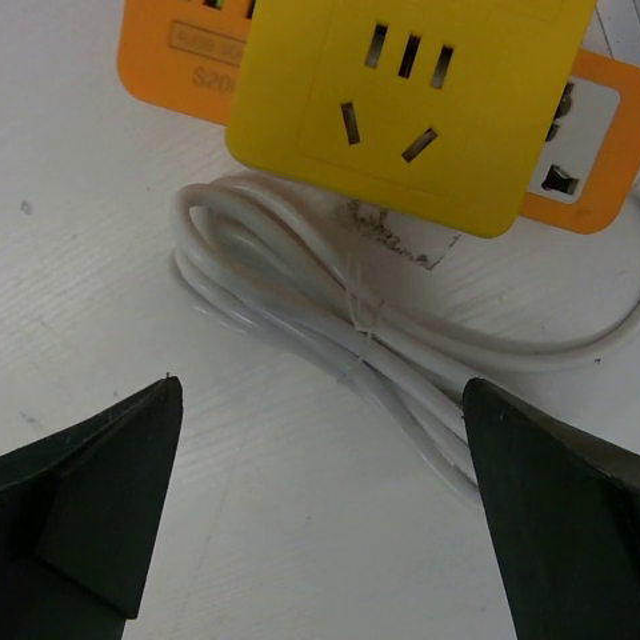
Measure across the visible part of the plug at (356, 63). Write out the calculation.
True span ≈ 7.6 cm
Endpoints: (251, 31), (549, 122)
Span in the image = √((549 − 251)² + (122 − 31)²) = 312 px
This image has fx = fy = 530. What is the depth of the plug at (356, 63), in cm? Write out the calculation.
Distance = focal length × true span / span in the image = 530 × 7.6 / 312 = 12.9 cm
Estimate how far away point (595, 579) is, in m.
0.078
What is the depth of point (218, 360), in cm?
21.2
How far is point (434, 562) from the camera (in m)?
0.242
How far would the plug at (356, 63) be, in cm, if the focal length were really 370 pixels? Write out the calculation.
Distance = focal length × true span / span in the image = 370 × 7.6 / 312 = 9.0 cm
